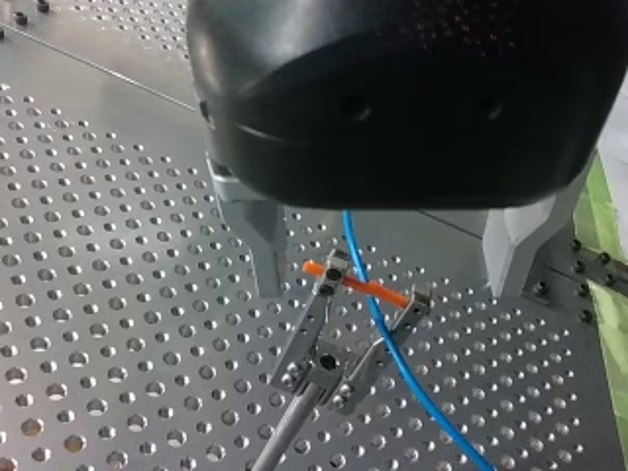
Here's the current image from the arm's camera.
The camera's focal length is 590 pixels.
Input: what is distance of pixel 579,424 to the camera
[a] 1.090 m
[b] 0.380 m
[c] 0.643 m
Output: [b] 0.380 m
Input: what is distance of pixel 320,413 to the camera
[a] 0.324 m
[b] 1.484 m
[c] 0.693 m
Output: [a] 0.324 m
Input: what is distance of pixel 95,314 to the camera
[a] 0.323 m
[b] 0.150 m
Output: [a] 0.323 m
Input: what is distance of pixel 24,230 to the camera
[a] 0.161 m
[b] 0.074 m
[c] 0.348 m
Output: [c] 0.348 m
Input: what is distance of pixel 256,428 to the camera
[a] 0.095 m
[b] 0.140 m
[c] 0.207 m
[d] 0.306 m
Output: [d] 0.306 m
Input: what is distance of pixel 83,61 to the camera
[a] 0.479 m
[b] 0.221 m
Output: [a] 0.479 m
